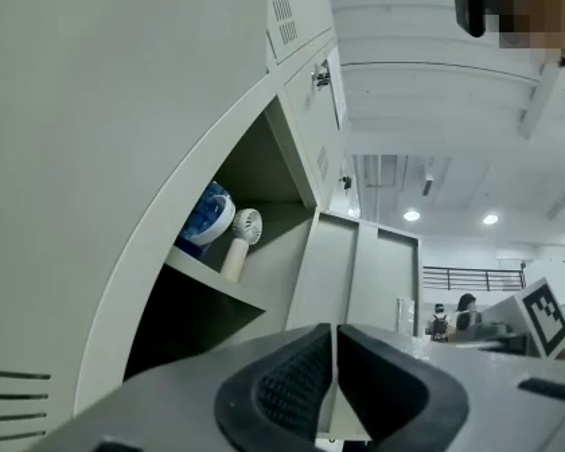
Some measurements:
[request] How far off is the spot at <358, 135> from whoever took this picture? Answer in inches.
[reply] roughly 67.1 inches
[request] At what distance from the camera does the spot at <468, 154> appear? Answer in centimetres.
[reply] roughly 135.8 centimetres
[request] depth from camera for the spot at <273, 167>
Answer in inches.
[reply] roughly 15.9 inches
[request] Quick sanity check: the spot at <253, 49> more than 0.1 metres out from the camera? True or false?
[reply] true
